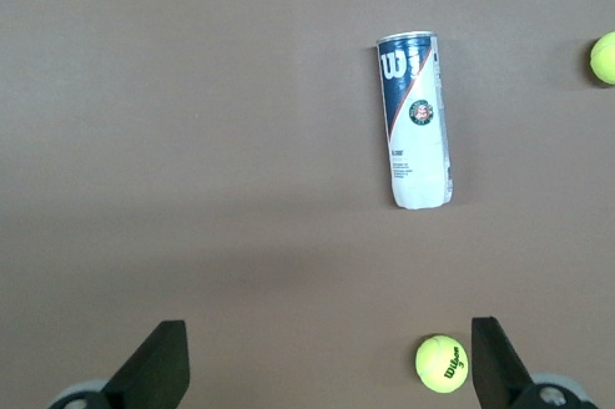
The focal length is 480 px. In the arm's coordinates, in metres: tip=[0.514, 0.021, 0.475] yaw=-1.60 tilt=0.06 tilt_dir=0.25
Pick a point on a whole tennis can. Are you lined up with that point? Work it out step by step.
Whole tennis can: at (413, 121)
Spot straight below the gripper: (356, 173)
Gap right in the picture ≈ 0.069 m
Gap up in the picture ≈ 0.069 m
Picture right, in the arm's axes = (cos(yaw), sin(yaw)) = (cos(-1.60), sin(-1.60)) = (-0.029, -1.000)
Picture up, in the arm's axes = (-sin(yaw), cos(yaw)) = (1.000, -0.029)
Move = gap right · picture right + gap up · picture up = 0.069 · (-0.029, -1.000) + 0.069 · (1.000, -0.029) = (0.067, -0.071) m
New position = tip + move = (0.514, 0.021) + (0.067, -0.071) = (0.581, -0.050) m
Distance to move = √(0.067² + (-0.071)²) = 0.098 m
Lined up (within 0.02 m)? 0.098 ≥ 0.02, so no
